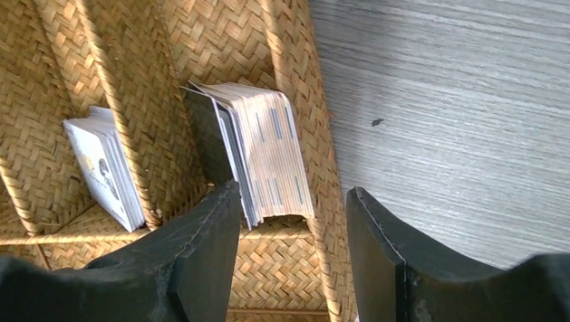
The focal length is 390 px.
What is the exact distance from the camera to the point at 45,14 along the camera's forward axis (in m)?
0.245

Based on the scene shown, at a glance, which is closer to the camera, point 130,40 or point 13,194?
point 130,40

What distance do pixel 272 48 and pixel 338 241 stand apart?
102mm

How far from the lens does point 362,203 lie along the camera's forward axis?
116 millimetres

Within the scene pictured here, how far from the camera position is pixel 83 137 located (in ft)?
0.763

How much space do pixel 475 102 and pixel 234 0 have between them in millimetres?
138

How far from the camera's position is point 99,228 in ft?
0.764

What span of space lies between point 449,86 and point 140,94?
0.519ft

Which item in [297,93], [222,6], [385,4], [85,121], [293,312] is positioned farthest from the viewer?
[293,312]

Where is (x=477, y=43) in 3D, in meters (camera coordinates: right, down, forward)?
(0.094, -0.058, 0.186)

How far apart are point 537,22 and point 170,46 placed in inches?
7.60

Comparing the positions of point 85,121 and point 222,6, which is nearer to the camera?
point 222,6

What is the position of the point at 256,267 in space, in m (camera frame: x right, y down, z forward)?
(-0.019, 0.072, 0.271)

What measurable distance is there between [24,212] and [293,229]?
0.529 feet

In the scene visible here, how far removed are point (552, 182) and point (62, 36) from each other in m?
0.299

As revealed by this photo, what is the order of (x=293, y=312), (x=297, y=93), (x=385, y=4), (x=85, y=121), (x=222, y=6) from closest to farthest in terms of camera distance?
(x=297, y=93), (x=385, y=4), (x=222, y=6), (x=85, y=121), (x=293, y=312)

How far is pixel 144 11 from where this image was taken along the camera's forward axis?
20.9 cm

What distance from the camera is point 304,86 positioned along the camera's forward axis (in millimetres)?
171

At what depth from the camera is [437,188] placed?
0.721 ft

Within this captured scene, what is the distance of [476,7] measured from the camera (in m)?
0.180

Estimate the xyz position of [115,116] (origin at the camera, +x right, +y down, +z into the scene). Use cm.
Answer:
(-7.9, -2.1, 18.4)

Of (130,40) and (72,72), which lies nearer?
(130,40)

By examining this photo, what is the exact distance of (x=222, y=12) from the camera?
213mm
